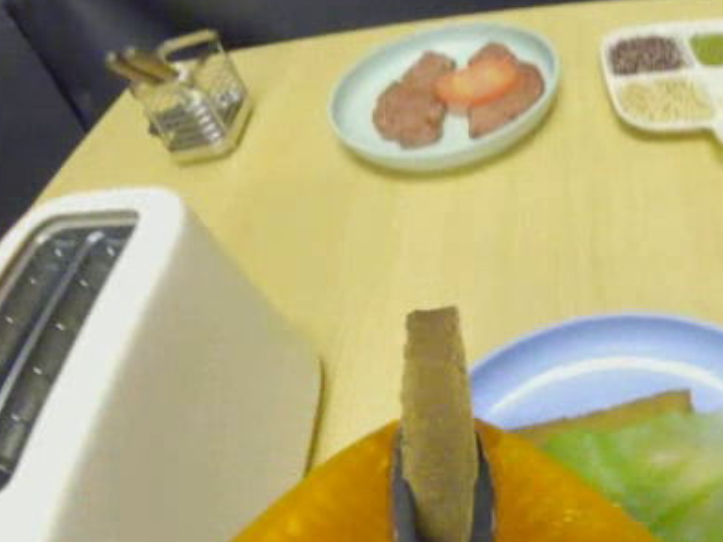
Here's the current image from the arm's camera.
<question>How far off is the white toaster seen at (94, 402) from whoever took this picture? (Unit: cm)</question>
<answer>17.0 centimeters</answer>
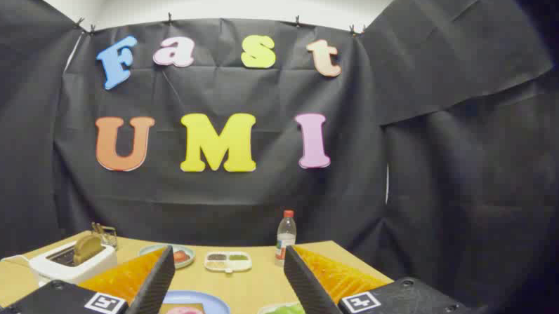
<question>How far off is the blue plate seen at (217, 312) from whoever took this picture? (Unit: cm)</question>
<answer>36.3 centimeters</answer>
